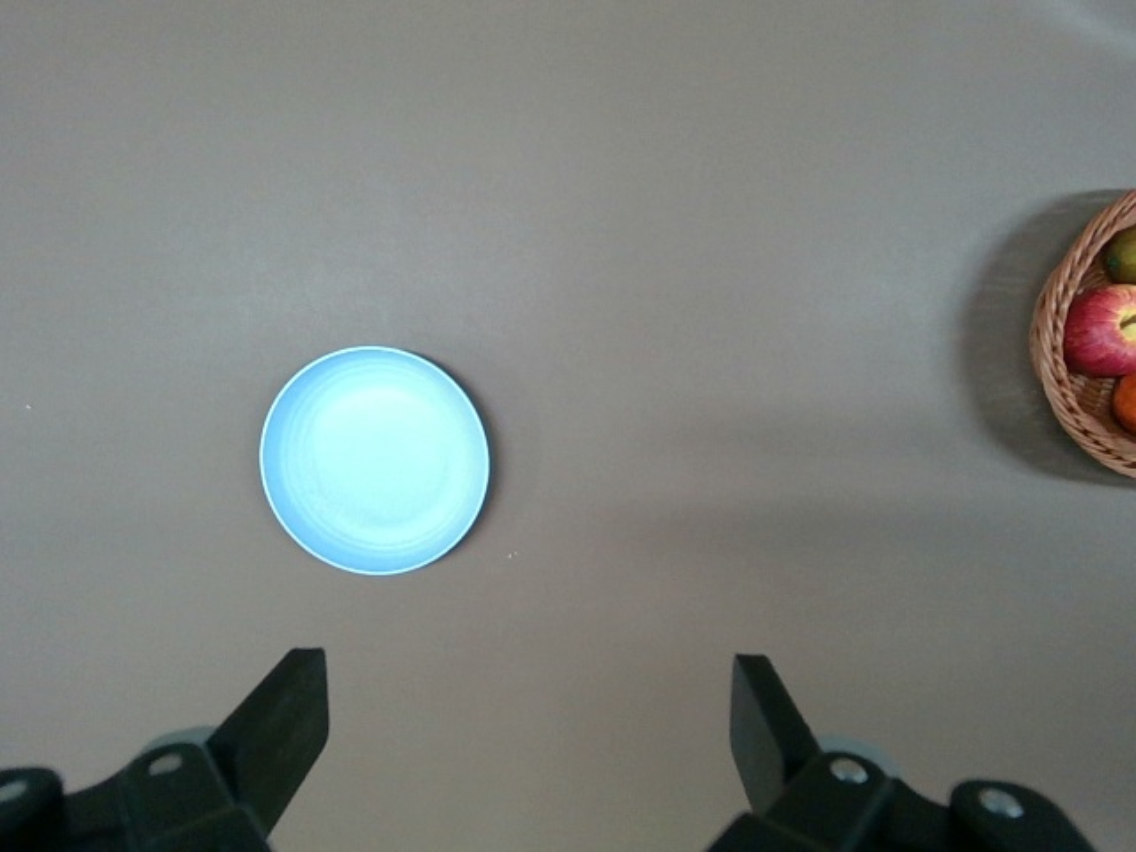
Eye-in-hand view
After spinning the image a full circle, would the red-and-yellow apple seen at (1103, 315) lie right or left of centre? right
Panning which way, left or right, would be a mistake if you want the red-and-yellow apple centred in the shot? left
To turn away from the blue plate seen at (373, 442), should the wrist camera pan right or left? right
